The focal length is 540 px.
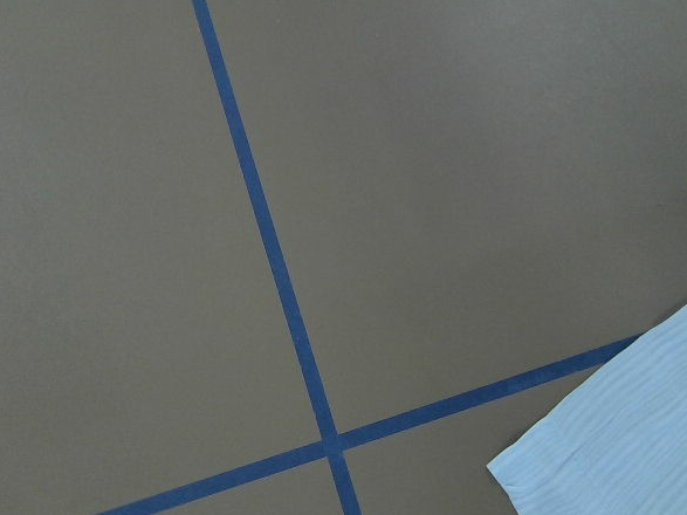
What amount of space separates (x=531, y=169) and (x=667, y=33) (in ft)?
0.494

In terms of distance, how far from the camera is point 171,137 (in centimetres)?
37.6

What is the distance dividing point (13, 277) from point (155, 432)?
139mm

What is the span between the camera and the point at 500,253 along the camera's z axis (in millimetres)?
358

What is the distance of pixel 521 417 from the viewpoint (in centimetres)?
33.5

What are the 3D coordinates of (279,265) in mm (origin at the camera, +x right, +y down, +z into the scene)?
(-42, 5, 356)

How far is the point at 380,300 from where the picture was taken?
351 mm

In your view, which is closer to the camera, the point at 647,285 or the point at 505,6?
the point at 647,285

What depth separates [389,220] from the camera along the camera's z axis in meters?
0.363

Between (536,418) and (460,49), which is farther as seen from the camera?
(460,49)

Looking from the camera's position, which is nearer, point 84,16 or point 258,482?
point 258,482

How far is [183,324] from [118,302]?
45 mm

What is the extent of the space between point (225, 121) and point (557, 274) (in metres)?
0.247

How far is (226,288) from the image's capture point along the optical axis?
35.2 centimetres

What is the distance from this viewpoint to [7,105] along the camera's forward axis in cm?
38.2

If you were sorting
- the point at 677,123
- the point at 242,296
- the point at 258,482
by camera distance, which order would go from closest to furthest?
the point at 258,482
the point at 242,296
the point at 677,123

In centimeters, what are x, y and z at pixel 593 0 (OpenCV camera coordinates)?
(18.4, -18.9, 40.3)

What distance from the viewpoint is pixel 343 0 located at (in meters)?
0.402

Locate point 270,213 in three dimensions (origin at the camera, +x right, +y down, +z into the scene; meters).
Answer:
(-0.049, -0.029, 0.364)

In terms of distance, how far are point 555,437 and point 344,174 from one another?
212 millimetres

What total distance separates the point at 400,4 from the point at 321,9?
0.192 feet

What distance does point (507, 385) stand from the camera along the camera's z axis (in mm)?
339

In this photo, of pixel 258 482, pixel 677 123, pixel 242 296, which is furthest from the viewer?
pixel 677 123
